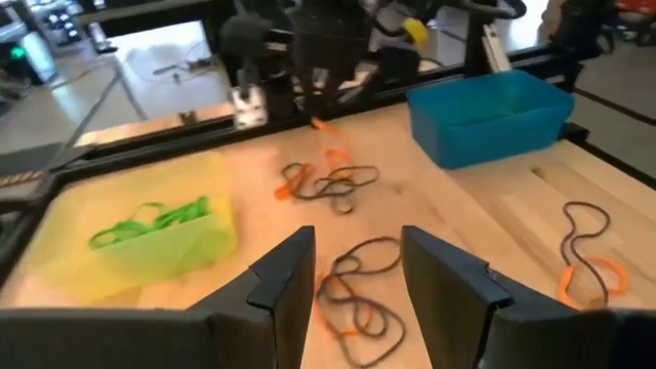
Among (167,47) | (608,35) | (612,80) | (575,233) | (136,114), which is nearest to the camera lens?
(575,233)

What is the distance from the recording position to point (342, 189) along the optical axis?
0.427 m

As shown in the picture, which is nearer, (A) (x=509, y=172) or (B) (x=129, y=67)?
(A) (x=509, y=172)

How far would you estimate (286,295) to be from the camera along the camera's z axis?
0.066 m

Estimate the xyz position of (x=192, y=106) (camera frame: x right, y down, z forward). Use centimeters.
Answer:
(-115.6, -68.1, 275.8)

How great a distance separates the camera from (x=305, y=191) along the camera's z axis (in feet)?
1.423

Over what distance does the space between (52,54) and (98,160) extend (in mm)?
4658

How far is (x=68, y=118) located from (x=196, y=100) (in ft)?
3.739

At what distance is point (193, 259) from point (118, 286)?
3.00 inches

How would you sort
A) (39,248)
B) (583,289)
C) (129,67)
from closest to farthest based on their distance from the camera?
(583,289) < (39,248) < (129,67)

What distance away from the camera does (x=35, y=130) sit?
2744 mm

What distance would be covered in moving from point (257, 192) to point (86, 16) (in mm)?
862

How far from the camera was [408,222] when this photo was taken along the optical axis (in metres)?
0.370

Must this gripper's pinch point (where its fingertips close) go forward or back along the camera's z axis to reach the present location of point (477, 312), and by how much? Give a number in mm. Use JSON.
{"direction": "back", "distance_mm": 46}

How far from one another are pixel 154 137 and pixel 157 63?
368.0 centimetres

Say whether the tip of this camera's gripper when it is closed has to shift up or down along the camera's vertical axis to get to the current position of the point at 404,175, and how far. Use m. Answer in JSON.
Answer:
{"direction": "up", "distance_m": 0.035}

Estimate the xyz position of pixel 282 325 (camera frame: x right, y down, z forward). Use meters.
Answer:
(-0.009, 0.027, 0.064)

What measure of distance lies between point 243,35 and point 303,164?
8.16 inches

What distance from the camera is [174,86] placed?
3.180m

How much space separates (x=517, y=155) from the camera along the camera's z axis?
441 mm

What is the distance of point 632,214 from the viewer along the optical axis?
34.2 centimetres

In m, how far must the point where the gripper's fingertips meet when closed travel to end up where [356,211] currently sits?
0.285

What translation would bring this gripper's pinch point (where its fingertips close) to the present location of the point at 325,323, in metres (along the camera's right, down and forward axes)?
(-0.015, 0.099, 0.179)

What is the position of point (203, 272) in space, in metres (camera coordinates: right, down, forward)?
(-0.134, 0.089, 0.349)

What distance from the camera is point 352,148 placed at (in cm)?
50.1

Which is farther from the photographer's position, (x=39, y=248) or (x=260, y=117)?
(x=260, y=117)

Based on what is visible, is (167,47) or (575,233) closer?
(575,233)
